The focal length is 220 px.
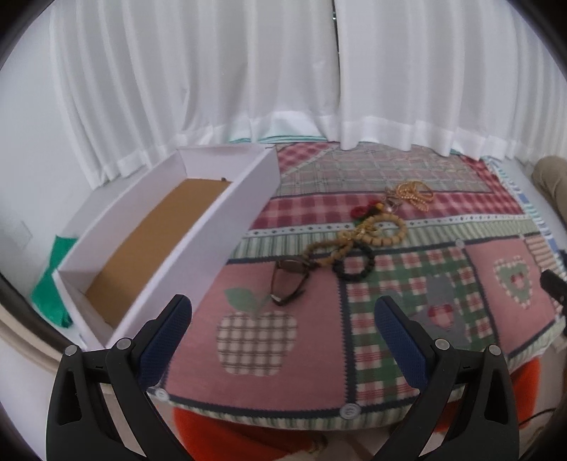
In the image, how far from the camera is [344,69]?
42.8cm

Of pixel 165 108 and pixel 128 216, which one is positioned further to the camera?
pixel 165 108

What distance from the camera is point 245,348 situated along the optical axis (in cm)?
25.6

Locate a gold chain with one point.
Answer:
[413,193]

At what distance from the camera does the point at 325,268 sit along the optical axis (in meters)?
0.329

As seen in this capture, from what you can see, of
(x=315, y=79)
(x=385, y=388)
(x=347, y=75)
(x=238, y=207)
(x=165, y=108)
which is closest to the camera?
(x=385, y=388)

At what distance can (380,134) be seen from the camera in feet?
1.926

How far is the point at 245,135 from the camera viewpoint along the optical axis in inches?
27.73

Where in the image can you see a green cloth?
(50, 284)

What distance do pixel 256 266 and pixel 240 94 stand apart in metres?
0.574

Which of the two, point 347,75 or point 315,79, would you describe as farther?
point 315,79

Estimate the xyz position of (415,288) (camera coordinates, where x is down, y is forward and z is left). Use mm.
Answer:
(81, 278, -201)

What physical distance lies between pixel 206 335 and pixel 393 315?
26.9cm

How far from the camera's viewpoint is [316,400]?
0.645 ft

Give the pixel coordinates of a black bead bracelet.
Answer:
(356,264)

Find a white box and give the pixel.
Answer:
(170, 248)

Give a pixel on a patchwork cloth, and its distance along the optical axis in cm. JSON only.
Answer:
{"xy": [312, 351], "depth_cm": 24.2}

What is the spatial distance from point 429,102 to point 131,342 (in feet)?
2.646

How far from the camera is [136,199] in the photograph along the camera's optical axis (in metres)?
0.455

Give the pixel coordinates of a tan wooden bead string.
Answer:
(358, 236)

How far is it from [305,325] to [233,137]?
679mm

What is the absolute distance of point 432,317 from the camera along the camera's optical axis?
240 millimetres

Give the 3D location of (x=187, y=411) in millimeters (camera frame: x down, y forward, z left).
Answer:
(227, 194, 121)
